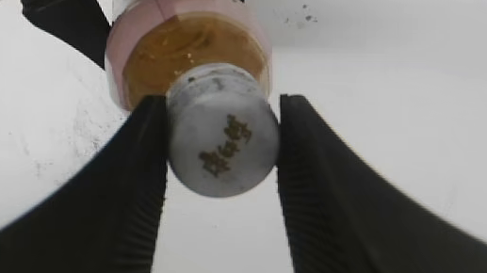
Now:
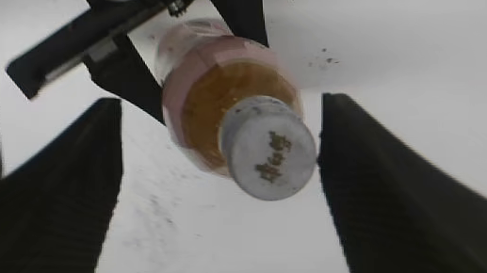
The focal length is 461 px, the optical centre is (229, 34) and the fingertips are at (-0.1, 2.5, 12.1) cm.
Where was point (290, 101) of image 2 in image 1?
[258, 70]
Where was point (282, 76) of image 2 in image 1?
[253, 39]
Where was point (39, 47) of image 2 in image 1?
out of view
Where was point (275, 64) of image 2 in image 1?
[247, 23]
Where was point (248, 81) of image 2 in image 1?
[211, 41]
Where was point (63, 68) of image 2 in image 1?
out of view
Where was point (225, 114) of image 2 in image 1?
[178, 78]
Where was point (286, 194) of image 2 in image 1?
[231, 192]
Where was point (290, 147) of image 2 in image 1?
[249, 138]
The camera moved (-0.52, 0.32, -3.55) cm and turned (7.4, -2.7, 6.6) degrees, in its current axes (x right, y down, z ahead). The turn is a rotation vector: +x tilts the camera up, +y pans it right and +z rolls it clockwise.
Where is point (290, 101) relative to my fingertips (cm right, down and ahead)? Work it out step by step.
In image 1: (258, 70)
Lens distortion: small
Without the rotation = (258, 70) rotated by (-7.4, 2.7, -6.6) degrees = (288, 126)
Parallax in y = 126 - 101 = 25 px
Pixels from centre = 126 - 34 = 92 px
Depth = (focal length * move down - pixels from centre * move ahead) / parallax = (461 * 0.32 - 92 * (-3.55)) / 25 = (147.52 - (-326.6)) / 25 = 474.12 / 25 = 19.0 cm
Right of the camera = (x - centre x) * depth / focal length = (290 - 229) * 19.0 / 461 = 2.5 cm
Down from the camera = (y - centre y) * depth / focal length = (101 - 34) * 19.0 / 461 = 2.8 cm
Offset = (right, down, depth) - fingertips = (2.5, 2.8, 19.0) - (-0.1, 2.5, 12.1) = (2.6, 0.3, 6.9) cm
Would closing now pinch that exact spot? no
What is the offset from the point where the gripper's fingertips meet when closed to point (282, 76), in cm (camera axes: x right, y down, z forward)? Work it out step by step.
In image 1: (253, 39)
Lens distortion: small
Without the rotation = (253, 39) rotated by (-7.4, 2.7, -6.6) degrees = (279, 95)
Parallax in y = 95 - 76 = 19 px
Pixels from centre = 95 - 34 = 61 px
Depth = (focal length * move down - pixels from centre * move ahead) / parallax = (461 * 0.32 - 61 * (-3.55)) / 19 = (147.52 - (-216.55)) / 19 = 364.07 / 19 = 19.2 cm
Right of the camera = (x - centre x) * depth / focal length = (282 - 229) * 19.2 / 461 = 2.2 cm
Down from the camera = (y - centre y) * depth / focal length = (76 - 34) * 19.2 / 461 = 1.7 cm
Offset = (right, down, depth) - fingertips = (2.2, 1.7, 19.2) - (-0.1, 2.5, 12.1) = (2.3, -0.8, 7.1) cm
Would closing now pinch that exact spot? no
